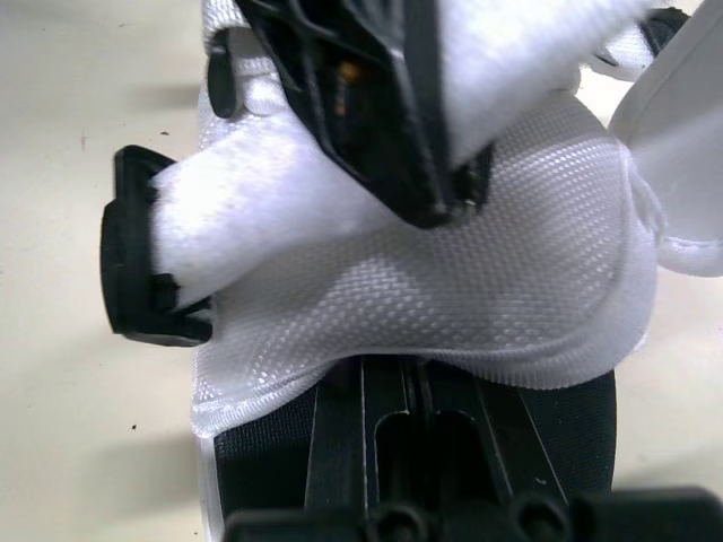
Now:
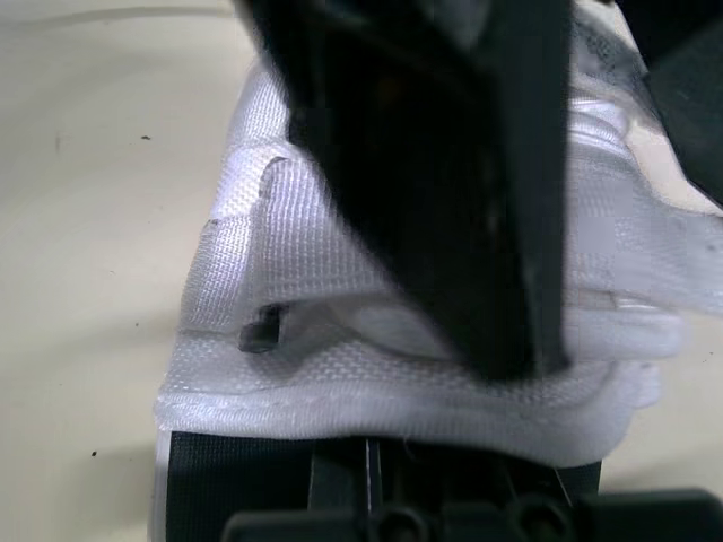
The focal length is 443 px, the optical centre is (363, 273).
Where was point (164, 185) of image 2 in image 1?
hidden
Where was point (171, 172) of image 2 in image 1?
hidden
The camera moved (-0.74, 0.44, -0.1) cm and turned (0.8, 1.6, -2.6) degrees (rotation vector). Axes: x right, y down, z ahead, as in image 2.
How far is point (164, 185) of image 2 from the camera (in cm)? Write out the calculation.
In image 1: hidden, so can't triangulate
Depth by eye ≈ 11.7 cm
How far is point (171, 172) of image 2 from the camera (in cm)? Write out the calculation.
In image 1: hidden, so can't triangulate
Depth by eye ≈ 12.0 cm
